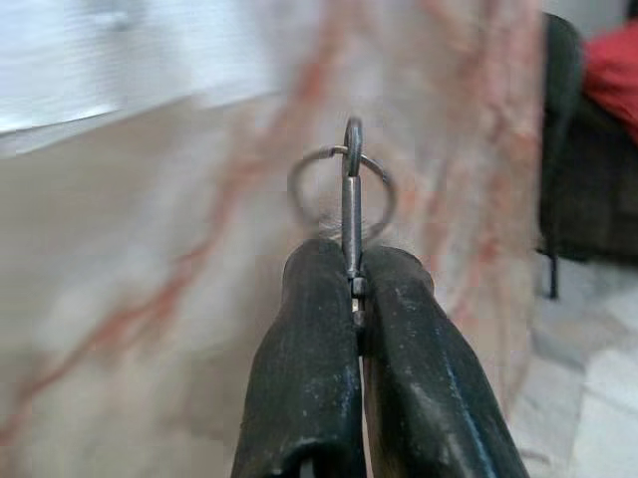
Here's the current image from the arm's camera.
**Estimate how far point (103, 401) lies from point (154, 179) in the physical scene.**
7.6 centimeters

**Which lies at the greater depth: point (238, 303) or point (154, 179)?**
Point (238, 303)

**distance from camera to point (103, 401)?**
13.3 centimeters

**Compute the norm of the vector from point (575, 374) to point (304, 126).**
102.3 centimeters

